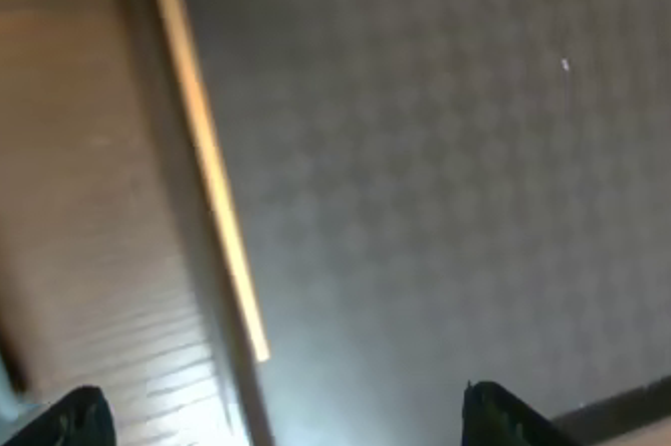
Along the hand's own axes, what displacement gets it to the black tray at (465, 17)? right 80 millimeters, up 15 millimeters and forward 216 millimeters
